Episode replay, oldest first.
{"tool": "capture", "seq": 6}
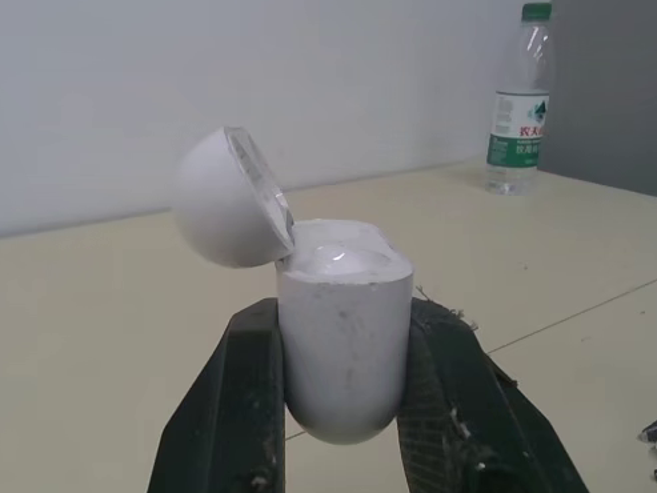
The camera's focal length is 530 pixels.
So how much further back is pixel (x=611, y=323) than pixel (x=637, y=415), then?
around 9 centimeters
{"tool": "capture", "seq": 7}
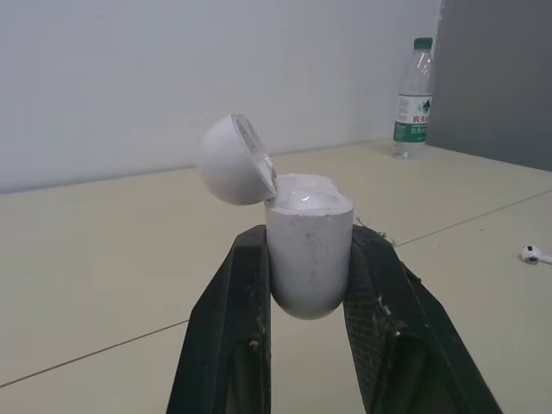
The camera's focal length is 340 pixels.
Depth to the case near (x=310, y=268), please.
around 7 centimeters
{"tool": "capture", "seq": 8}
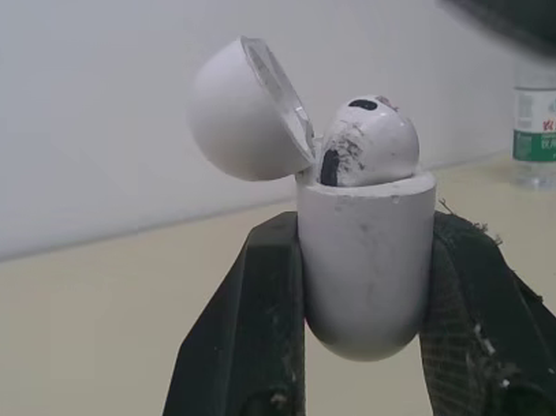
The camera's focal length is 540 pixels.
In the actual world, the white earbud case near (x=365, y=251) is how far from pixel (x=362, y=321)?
around 1 centimeter
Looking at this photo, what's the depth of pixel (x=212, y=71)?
around 7 centimeters
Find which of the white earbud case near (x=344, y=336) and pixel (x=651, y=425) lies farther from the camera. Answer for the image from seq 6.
pixel (x=651, y=425)
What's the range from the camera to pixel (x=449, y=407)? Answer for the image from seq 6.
around 6 centimeters
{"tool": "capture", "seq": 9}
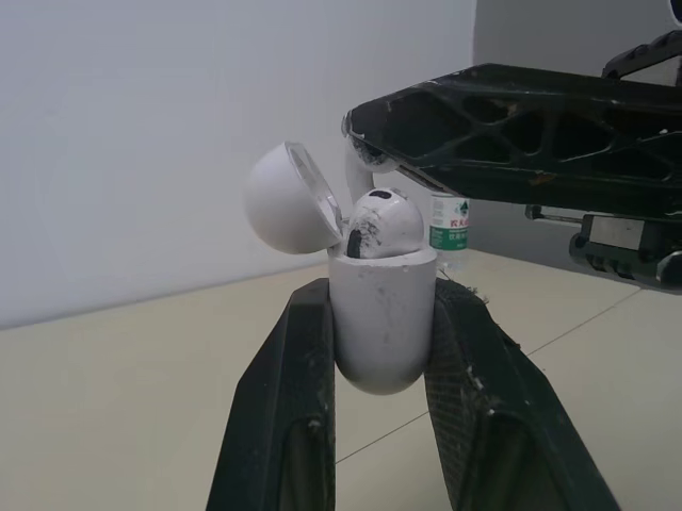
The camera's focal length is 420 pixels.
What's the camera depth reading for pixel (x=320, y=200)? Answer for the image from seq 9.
around 8 centimeters
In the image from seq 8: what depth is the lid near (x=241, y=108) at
around 7 centimeters
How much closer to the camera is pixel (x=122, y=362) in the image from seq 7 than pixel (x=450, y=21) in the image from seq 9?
60 centimeters
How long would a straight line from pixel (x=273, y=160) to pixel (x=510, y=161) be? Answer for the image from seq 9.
around 5 centimeters
